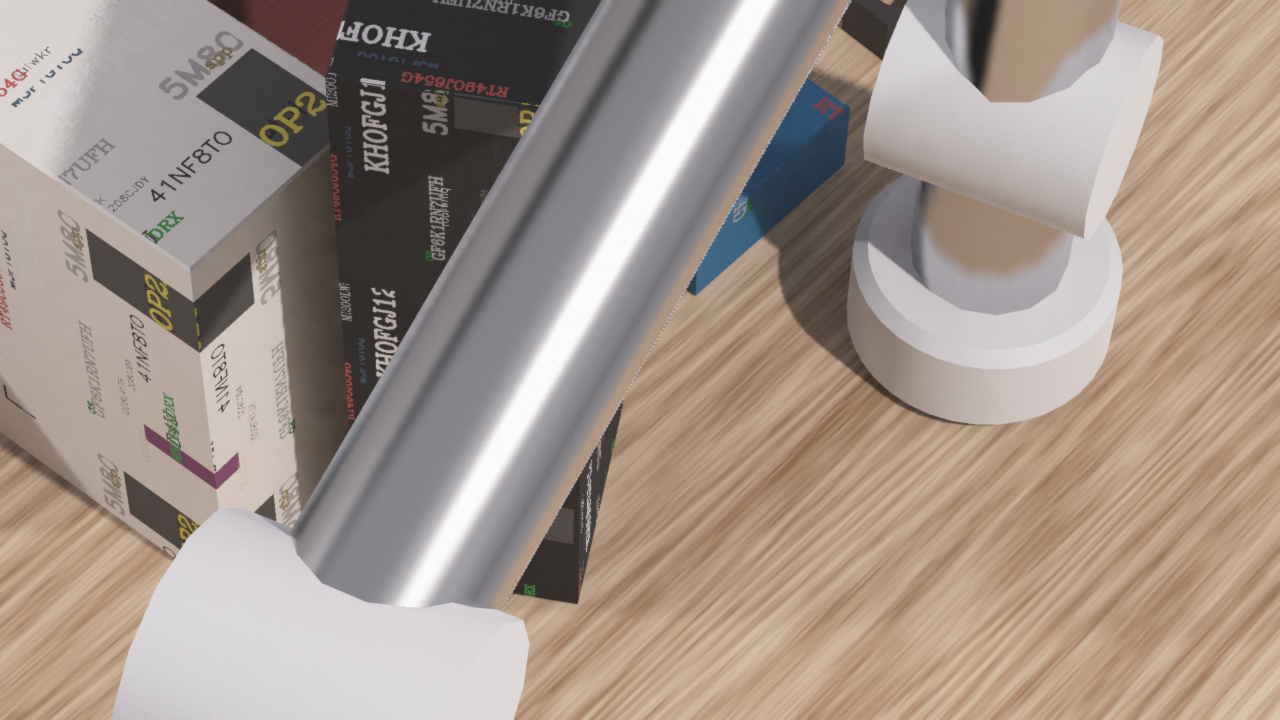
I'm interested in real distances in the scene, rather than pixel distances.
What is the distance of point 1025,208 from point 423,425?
306 mm

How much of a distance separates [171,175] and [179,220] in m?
0.015

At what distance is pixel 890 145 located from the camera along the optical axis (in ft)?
3.307

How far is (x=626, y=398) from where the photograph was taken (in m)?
1.083

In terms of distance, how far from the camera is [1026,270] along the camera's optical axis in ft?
3.432

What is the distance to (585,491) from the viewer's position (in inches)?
39.78

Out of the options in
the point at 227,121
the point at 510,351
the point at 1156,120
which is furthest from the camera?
the point at 1156,120

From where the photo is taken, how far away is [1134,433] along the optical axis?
1.080 m

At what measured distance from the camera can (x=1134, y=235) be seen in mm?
1123

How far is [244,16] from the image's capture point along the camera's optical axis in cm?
109.1

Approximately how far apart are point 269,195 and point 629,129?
0.201 metres

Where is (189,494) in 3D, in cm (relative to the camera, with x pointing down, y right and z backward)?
(3.6, -12.1, -101.0)

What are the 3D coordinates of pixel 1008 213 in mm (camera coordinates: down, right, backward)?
(-40, 101, -1023)

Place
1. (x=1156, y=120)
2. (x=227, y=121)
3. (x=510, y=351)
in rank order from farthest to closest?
(x=1156, y=120) → (x=227, y=121) → (x=510, y=351)

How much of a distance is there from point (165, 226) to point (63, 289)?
0.061 m

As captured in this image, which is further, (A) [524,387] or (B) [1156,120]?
(B) [1156,120]

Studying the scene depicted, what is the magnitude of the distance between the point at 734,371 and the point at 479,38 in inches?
9.08

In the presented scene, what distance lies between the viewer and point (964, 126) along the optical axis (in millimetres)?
995

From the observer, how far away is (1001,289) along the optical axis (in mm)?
1050

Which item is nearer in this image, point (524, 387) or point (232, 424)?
point (524, 387)

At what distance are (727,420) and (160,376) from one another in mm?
185

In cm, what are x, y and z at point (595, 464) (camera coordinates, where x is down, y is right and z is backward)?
(2.9, -1.2, -102.6)

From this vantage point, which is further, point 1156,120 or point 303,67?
point 1156,120
